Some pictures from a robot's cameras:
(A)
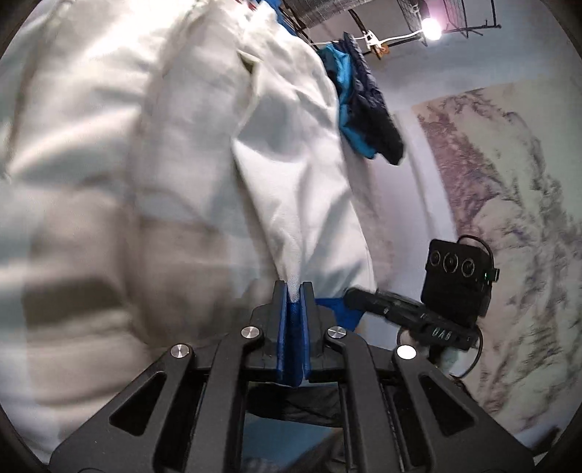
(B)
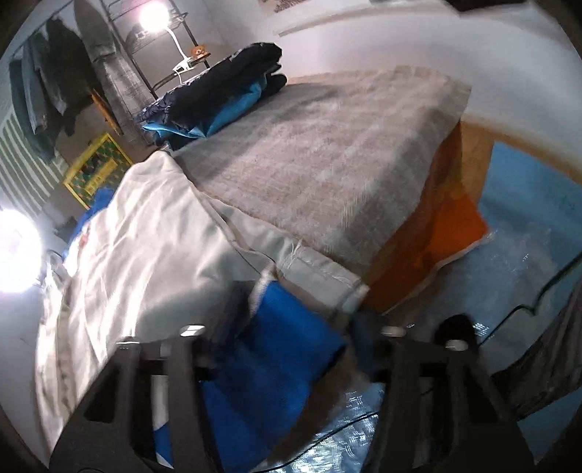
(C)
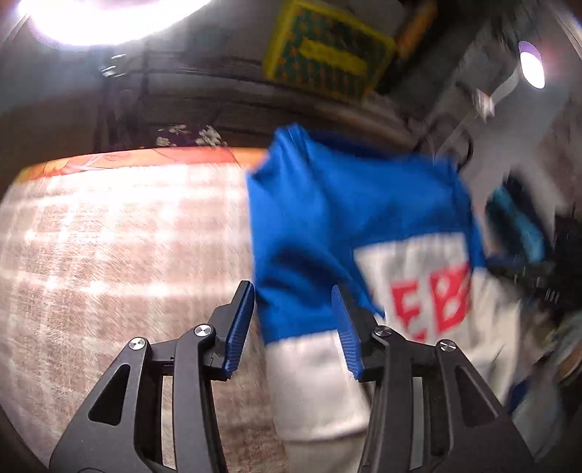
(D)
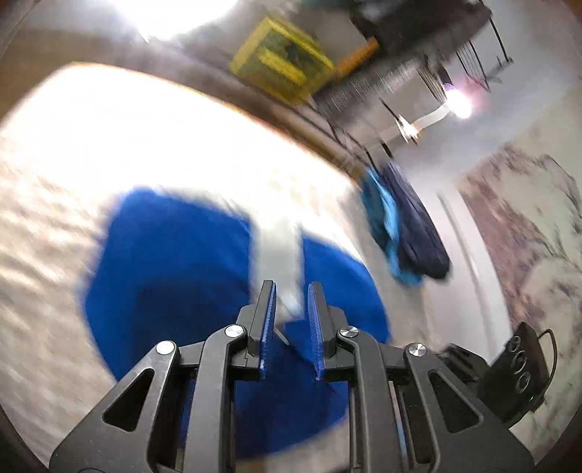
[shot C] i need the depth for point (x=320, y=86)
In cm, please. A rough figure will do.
55 cm

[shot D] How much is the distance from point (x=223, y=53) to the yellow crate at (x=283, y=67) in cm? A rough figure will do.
29 cm

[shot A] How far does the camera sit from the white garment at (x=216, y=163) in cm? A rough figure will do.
14 cm

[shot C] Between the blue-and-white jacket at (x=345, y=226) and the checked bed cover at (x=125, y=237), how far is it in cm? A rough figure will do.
14 cm

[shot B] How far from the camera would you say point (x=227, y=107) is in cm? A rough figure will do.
36 cm

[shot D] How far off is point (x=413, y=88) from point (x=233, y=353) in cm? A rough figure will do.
167 cm

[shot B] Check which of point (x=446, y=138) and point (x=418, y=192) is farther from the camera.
point (x=446, y=138)

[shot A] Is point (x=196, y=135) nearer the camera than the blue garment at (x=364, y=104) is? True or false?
true

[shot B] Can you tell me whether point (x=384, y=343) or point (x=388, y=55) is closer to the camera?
point (x=384, y=343)

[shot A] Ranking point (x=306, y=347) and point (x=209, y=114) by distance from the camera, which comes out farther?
point (x=209, y=114)

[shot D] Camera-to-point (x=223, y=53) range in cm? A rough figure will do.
70 cm

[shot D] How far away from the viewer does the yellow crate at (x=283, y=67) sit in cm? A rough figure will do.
70 cm

